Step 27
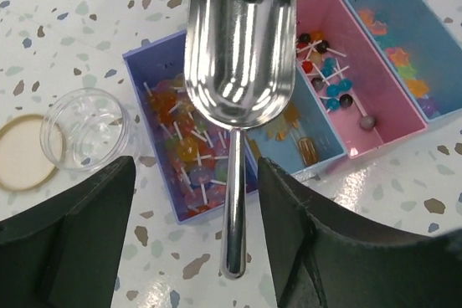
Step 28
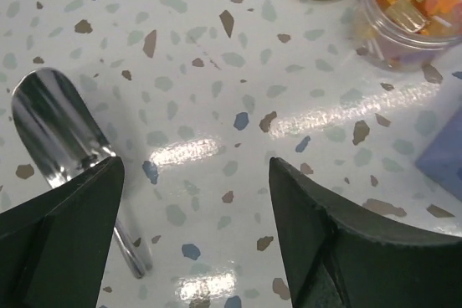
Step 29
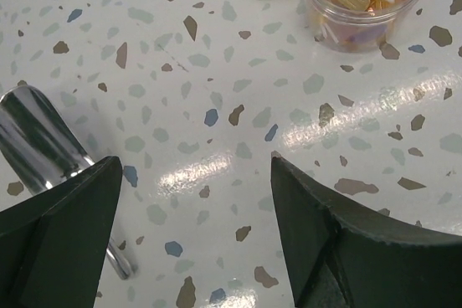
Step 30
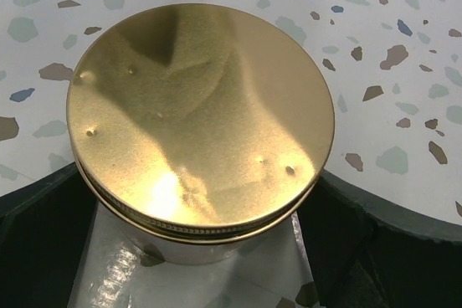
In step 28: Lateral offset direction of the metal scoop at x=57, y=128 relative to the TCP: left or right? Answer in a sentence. Relative to my fingers, the metal scoop at x=57, y=128 is on my left.
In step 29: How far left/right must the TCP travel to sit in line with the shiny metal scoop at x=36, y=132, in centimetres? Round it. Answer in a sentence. The lateral offset of the shiny metal scoop at x=36, y=132 from the gripper fingertips is 13 cm to the left.
